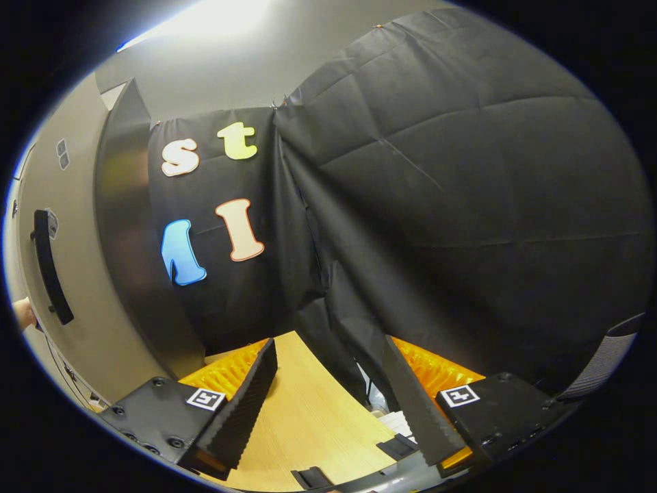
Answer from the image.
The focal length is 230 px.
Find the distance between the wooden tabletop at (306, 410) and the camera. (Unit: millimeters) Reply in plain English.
Approximately 387 mm.

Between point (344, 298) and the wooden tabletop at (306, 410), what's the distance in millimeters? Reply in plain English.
573 mm

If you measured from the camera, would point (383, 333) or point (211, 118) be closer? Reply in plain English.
Should be point (383, 333).

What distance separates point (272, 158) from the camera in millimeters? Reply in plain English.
I'd say 1050 mm.

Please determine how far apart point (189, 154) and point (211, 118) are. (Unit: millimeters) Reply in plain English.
I'd say 308 mm.

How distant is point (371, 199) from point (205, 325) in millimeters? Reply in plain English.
The distance is about 869 mm.

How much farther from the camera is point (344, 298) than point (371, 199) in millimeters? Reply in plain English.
Just about 258 mm.

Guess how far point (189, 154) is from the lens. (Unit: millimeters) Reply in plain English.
I'd say 809 mm.

